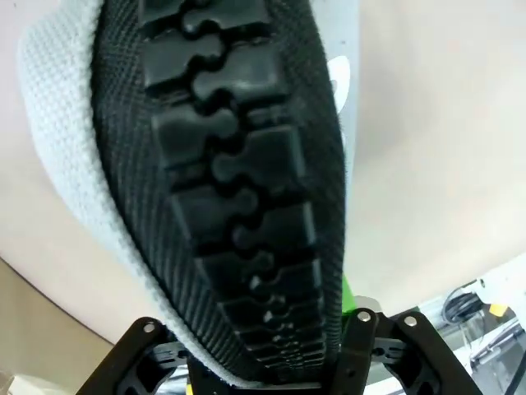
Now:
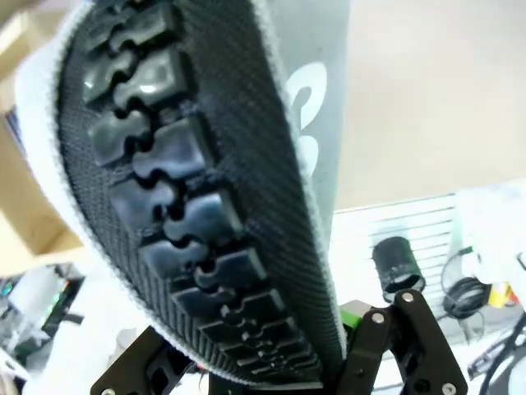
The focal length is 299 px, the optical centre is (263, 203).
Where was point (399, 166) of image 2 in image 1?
[417, 280]
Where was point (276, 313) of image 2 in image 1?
on the gripper
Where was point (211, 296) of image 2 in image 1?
moved
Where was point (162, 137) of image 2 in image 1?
moved
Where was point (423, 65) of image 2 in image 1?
[476, 160]
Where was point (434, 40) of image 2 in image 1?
[499, 119]
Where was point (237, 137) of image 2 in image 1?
moved
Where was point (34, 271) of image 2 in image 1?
hidden
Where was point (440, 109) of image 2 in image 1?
[483, 209]
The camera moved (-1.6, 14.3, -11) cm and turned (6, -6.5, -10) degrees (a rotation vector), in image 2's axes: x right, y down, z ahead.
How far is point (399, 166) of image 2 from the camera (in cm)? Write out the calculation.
Match in image 1: (417, 280)
Lens distortion: too large to triangulate
Depth ~ 29.6 cm
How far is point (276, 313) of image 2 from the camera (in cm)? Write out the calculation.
Match in image 1: it moves with the camera, so can't triangulate
Depth ~ 6.8 cm
